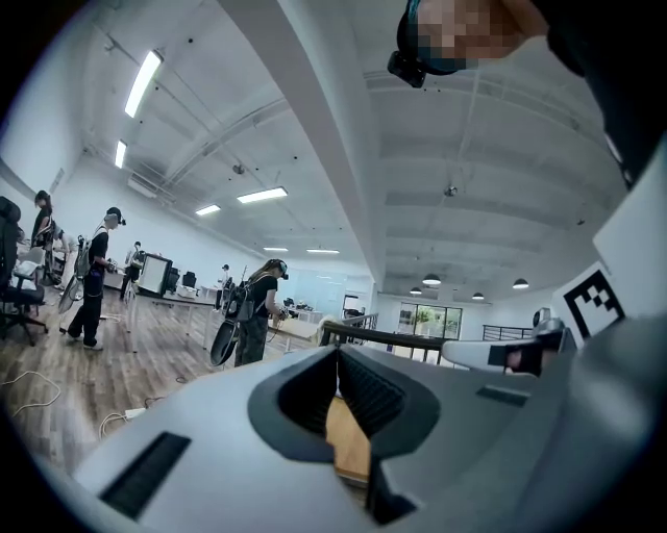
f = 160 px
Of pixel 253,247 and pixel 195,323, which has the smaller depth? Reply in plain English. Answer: Between pixel 253,247 and pixel 195,323, the one closer to the camera is pixel 195,323.
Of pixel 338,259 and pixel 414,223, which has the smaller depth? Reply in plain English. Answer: Between pixel 338,259 and pixel 414,223, the one closer to the camera is pixel 414,223.
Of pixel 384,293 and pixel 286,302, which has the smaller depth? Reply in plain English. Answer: Between pixel 384,293 and pixel 286,302, the one closer to the camera is pixel 286,302.
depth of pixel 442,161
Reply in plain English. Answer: Looking through the camera, pixel 442,161 is about 6.5 ft away.
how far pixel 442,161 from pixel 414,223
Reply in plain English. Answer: Going straight from pixel 442,161 to pixel 414,223 covers 6.0 ft.
